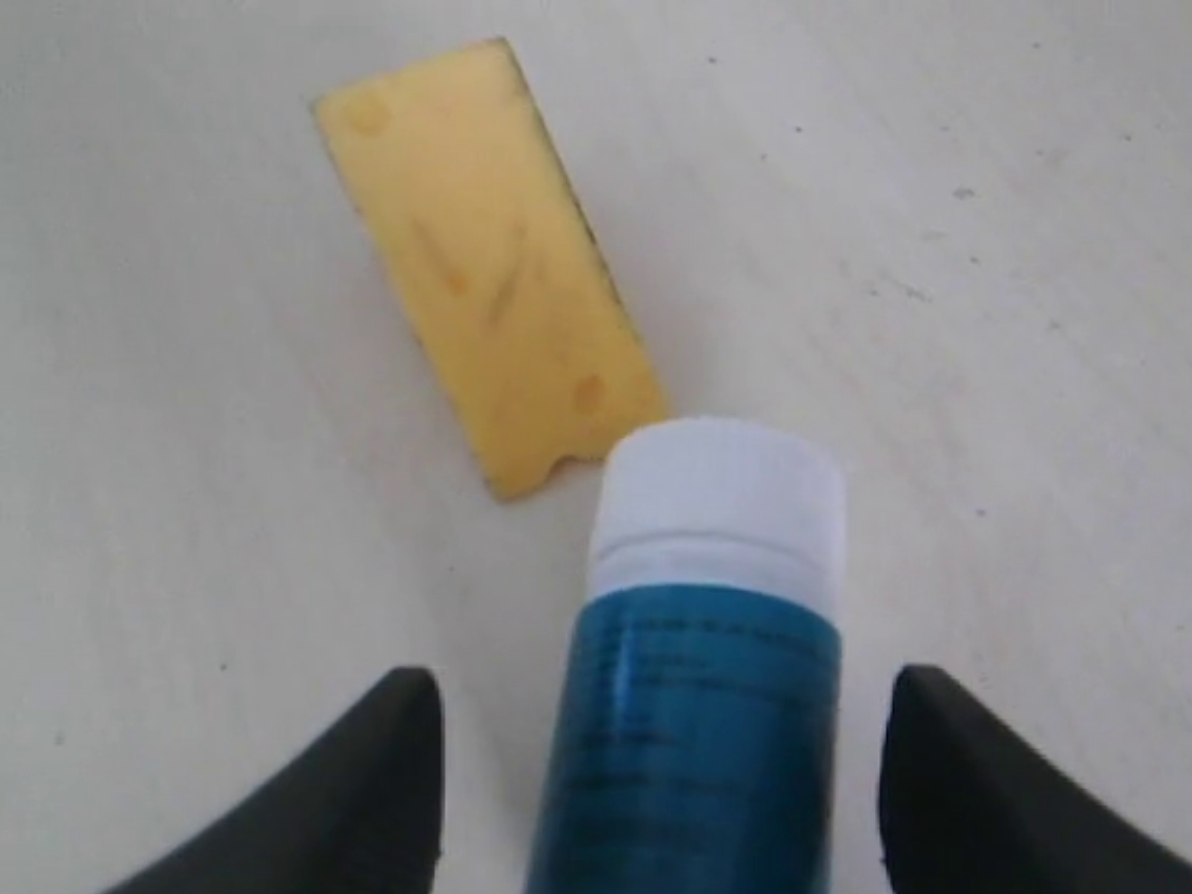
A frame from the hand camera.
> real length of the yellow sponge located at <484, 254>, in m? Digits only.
0.070
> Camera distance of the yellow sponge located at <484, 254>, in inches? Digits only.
6.7
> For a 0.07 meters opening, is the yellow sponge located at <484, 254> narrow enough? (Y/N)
Y
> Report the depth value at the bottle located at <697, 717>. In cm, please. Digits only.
10.9
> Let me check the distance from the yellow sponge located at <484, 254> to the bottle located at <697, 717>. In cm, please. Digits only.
9.3
